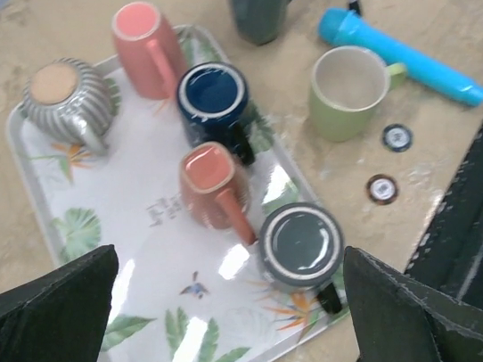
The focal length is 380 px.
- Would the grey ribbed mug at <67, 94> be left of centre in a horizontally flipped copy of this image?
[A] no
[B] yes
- A
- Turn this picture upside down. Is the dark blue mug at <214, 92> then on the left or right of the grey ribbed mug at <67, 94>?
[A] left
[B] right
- A
